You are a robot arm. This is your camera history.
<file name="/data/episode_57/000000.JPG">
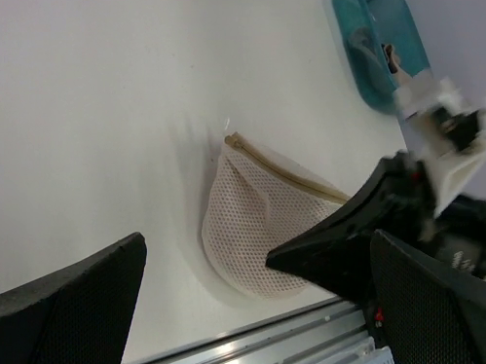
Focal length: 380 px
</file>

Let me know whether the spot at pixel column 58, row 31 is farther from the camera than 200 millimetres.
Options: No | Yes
Yes
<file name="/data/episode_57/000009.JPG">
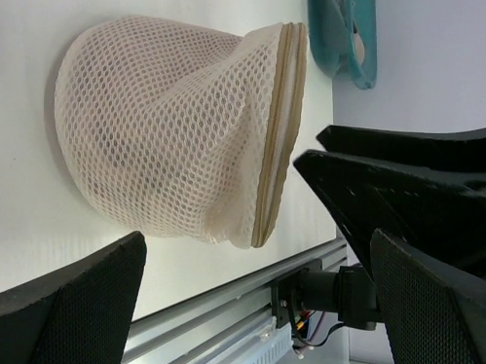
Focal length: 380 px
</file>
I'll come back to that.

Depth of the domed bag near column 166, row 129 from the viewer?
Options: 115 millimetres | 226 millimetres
226 millimetres
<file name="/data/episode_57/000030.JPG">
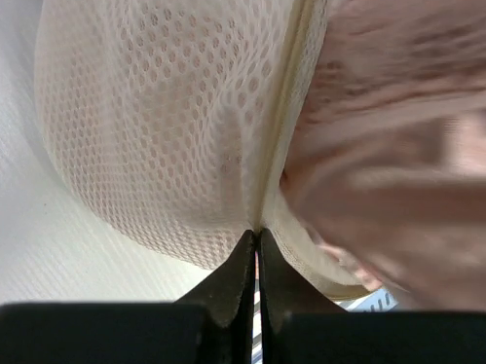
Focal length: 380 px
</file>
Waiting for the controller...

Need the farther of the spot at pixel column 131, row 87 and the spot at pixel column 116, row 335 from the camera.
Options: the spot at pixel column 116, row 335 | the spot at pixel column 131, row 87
the spot at pixel column 131, row 87
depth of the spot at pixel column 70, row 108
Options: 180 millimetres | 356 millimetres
180 millimetres
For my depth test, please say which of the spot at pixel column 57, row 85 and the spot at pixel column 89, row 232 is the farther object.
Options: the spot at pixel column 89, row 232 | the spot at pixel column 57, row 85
the spot at pixel column 89, row 232
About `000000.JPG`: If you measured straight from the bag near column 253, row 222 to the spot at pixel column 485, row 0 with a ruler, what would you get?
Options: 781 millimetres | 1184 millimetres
781 millimetres
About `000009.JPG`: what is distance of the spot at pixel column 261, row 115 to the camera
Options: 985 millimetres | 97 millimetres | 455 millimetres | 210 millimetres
210 millimetres
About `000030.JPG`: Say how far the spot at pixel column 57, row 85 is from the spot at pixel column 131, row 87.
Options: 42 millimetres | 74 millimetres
42 millimetres
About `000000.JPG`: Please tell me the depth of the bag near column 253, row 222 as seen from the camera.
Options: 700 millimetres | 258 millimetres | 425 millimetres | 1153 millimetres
425 millimetres
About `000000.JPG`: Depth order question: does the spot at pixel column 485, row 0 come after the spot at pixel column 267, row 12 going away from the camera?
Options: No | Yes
Yes
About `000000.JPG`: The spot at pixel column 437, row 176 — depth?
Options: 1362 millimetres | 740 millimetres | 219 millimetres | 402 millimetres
219 millimetres
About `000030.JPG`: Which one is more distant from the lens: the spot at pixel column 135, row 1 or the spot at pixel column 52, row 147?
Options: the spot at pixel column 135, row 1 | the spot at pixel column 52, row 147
the spot at pixel column 52, row 147
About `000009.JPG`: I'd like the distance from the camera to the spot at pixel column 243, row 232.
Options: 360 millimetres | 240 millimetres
240 millimetres
